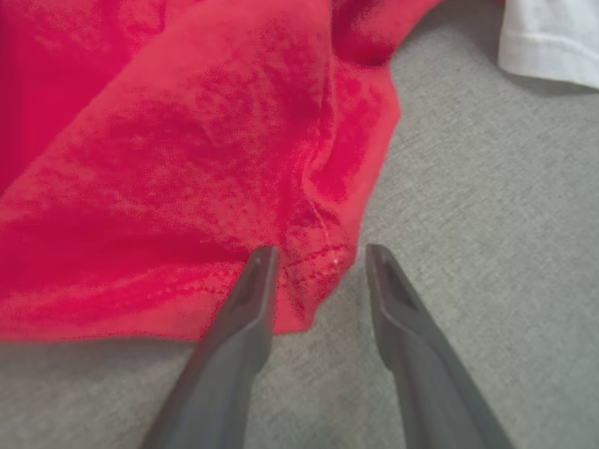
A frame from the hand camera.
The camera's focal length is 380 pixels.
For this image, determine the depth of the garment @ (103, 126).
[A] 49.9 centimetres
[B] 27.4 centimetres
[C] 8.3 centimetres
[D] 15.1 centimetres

C

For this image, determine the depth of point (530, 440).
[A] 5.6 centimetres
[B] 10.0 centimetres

B

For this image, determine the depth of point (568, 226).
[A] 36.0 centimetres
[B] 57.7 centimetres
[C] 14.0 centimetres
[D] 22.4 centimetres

C

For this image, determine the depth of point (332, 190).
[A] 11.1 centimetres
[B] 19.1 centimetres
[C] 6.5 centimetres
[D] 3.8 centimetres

A

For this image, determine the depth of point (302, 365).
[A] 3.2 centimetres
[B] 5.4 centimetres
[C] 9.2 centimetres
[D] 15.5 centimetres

C

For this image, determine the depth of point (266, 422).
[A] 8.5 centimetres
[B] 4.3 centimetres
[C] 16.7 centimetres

A

